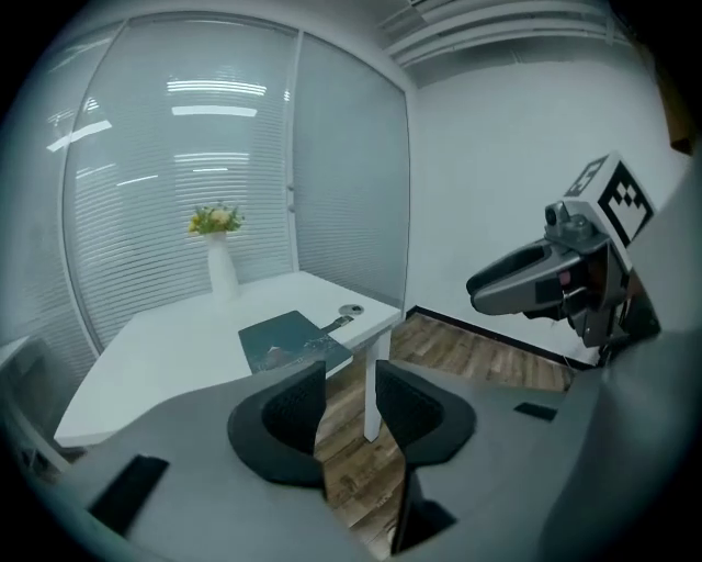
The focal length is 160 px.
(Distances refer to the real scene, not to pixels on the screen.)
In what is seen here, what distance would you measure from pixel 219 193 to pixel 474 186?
1.657m

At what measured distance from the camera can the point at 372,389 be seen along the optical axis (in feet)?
1.600

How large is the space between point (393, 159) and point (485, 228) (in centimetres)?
90.9

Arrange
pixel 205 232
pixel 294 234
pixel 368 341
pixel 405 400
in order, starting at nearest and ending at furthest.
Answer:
pixel 405 400, pixel 368 341, pixel 205 232, pixel 294 234

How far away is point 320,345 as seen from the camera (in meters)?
0.268

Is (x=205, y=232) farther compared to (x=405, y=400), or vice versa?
(x=205, y=232)

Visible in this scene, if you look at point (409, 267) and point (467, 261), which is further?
point (409, 267)

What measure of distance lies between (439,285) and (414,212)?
70.7 centimetres

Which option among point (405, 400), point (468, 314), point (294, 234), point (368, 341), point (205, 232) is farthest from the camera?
point (468, 314)

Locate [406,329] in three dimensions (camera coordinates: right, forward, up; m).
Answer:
(0.525, 1.512, -0.476)

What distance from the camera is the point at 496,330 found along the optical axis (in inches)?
46.01

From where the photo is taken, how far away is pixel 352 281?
1.096m

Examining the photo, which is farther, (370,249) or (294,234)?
(370,249)

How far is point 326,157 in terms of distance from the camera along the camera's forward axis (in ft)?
2.529

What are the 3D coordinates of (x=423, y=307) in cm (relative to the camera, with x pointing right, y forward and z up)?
(74.1, 160.9, -28.3)

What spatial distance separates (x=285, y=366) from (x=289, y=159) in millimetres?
842

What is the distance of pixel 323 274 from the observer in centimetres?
93.5

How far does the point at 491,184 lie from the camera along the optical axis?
3.141 feet

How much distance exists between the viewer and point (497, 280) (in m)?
0.120

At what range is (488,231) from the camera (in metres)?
1.064

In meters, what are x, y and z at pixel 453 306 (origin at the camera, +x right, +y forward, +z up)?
(0.944, 1.386, -0.245)

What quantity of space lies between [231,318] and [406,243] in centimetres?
139.0

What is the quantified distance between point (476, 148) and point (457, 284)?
3.884 ft
